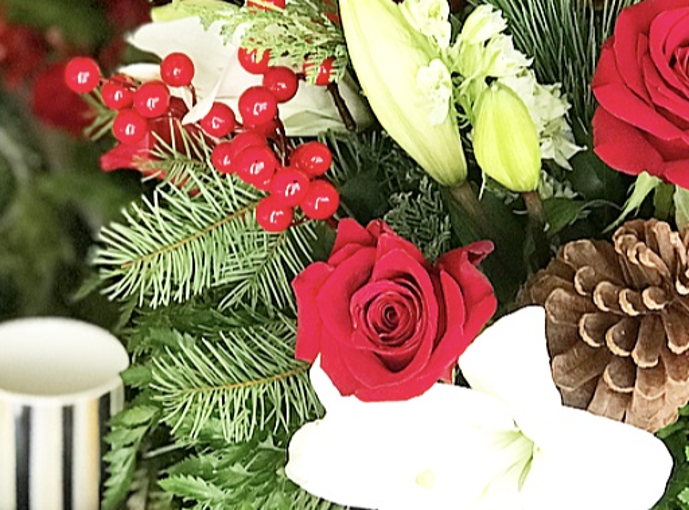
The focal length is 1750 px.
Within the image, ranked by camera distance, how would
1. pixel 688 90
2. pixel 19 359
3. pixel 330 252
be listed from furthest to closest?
pixel 19 359
pixel 330 252
pixel 688 90

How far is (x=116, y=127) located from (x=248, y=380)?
103mm

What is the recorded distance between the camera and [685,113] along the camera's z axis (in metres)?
0.53

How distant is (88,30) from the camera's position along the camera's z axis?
116 centimetres

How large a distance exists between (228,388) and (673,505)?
0.16 meters

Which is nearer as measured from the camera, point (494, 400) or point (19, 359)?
point (494, 400)

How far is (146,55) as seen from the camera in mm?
1051

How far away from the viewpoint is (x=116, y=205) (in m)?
1.04

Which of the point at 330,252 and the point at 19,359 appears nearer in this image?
the point at 330,252

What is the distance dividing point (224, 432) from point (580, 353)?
149 mm

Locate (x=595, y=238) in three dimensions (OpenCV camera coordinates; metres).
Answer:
(0.09, -0.01, 0.63)

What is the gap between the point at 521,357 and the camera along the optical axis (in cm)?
54

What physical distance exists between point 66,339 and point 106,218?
12cm

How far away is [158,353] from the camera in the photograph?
0.67 m

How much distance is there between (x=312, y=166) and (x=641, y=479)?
151 mm

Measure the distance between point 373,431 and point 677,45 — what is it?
0.16 m

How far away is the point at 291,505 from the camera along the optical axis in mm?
640

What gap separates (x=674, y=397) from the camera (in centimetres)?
54

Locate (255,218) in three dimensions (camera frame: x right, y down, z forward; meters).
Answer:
(-0.03, -0.01, 0.64)

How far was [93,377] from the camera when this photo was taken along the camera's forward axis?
3.09ft

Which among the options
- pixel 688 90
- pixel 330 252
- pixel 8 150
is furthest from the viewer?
pixel 8 150

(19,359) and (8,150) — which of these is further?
(8,150)

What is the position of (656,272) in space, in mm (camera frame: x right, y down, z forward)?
(96, 6, 544)
